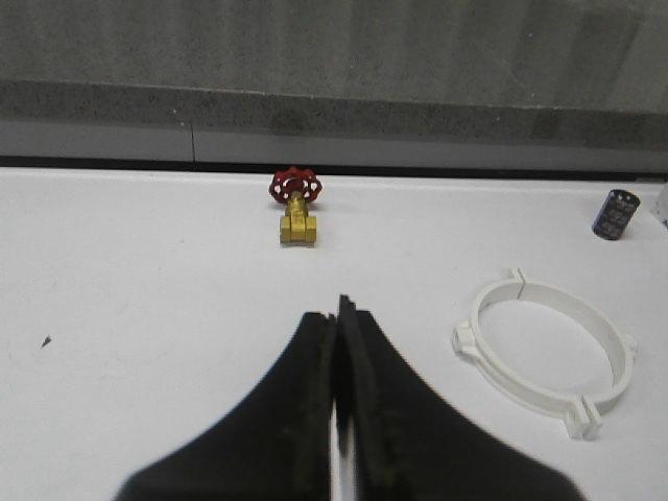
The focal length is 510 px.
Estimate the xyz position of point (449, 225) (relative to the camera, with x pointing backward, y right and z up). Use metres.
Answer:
(-0.537, 0.120, 0.001)

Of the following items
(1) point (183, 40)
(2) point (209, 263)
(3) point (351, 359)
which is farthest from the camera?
(1) point (183, 40)

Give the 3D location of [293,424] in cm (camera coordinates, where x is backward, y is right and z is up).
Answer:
(-7.3, -0.6, -2.8)

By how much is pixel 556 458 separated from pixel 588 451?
25 millimetres

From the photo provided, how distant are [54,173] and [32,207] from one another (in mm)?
59

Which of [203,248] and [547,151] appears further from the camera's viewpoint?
[547,151]

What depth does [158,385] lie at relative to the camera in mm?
356

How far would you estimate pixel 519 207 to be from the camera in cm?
57.6

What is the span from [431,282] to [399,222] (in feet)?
0.289

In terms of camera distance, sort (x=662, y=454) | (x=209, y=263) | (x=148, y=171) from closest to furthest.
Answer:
(x=662, y=454) < (x=209, y=263) < (x=148, y=171)

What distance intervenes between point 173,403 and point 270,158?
0.307 meters

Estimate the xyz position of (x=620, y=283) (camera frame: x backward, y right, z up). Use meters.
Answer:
(-0.491, 0.272, -0.053)

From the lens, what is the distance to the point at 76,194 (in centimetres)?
51.6

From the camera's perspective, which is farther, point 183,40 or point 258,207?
point 183,40

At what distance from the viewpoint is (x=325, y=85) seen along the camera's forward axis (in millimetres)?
544

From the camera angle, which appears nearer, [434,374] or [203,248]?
[434,374]

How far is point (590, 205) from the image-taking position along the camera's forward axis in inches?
23.41

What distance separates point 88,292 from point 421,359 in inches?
10.68

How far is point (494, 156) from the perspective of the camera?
60.9 cm

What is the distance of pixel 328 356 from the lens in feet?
0.330

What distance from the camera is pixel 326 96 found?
0.523 m

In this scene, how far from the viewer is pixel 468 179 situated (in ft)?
2.017

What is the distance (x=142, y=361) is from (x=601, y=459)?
1.059 feet
